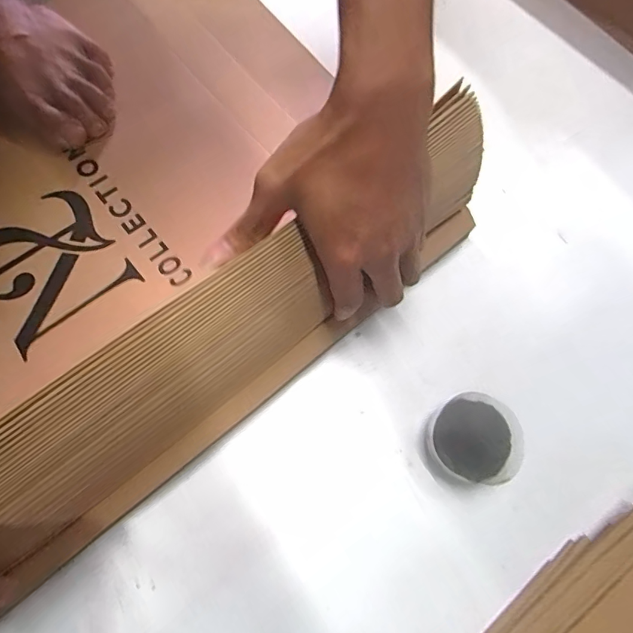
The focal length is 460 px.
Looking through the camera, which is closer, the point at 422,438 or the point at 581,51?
the point at 422,438

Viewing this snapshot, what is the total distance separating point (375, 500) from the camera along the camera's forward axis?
13.33 inches

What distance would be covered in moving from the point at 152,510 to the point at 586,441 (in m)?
0.331

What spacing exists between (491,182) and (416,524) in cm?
30.6

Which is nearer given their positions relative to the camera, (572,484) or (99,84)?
(572,484)

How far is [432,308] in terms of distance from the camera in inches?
15.44

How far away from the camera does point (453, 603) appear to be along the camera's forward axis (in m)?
0.315

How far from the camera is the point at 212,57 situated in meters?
0.421

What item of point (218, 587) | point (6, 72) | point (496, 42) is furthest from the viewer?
point (496, 42)

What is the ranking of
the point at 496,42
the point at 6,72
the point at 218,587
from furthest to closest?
1. the point at 496,42
2. the point at 6,72
3. the point at 218,587

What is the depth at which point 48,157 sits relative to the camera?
38.2cm

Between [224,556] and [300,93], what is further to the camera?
[300,93]

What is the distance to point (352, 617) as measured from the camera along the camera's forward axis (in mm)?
314

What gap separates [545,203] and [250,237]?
11.90 inches

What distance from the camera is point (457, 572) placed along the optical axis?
0.323m

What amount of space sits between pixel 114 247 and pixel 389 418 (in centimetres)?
25.0

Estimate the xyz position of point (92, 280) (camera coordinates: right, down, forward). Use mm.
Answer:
(-167, -27, 343)

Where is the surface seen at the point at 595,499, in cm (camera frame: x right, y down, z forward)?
(20.7, 13.6, 34.2)

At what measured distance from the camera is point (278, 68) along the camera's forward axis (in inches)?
16.36

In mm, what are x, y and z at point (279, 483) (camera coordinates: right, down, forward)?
(-28, 125, 345)

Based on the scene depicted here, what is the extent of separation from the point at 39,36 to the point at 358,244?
0.340 meters

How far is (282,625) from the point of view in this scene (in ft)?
1.019

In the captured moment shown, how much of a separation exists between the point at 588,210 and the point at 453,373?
207 millimetres
